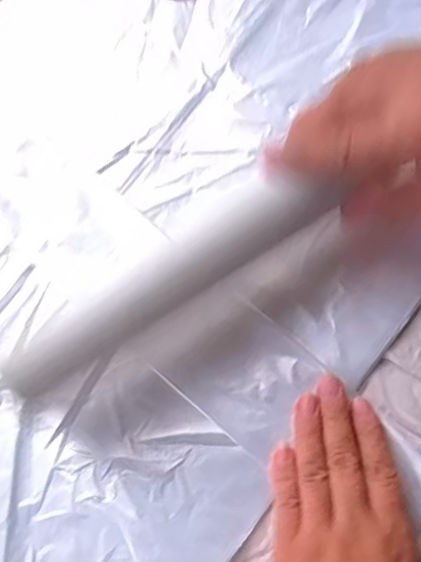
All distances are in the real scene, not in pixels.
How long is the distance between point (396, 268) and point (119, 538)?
0.666 ft

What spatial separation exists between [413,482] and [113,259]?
20.1 centimetres

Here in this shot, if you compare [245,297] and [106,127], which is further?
[106,127]

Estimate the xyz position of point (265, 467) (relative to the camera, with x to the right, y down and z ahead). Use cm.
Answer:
(2.8, 9.6, 29.5)

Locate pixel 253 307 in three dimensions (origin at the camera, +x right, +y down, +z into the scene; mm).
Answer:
(24, 16, 328)

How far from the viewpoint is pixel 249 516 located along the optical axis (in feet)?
0.949

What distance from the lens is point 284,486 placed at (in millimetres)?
283

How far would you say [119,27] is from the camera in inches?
15.86

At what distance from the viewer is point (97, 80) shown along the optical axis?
0.391 meters

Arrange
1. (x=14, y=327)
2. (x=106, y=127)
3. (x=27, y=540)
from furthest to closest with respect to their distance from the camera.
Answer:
(x=106, y=127) > (x=14, y=327) > (x=27, y=540)

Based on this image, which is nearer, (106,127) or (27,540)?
(27,540)

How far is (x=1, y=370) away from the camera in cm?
32.9

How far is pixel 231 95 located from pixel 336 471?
22.6cm

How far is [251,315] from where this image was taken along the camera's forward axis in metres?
0.327

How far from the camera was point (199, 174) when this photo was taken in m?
0.365

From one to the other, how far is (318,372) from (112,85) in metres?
0.209

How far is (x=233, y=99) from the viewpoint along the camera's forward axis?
1.241 ft

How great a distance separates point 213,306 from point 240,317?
16 mm

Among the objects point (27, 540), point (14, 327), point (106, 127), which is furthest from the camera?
point (106, 127)

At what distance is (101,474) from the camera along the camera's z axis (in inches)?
11.87

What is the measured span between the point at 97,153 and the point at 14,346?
0.120 metres

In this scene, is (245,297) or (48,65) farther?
(48,65)

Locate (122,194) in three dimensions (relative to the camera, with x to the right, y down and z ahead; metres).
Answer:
(-0.048, -0.045, 0.362)
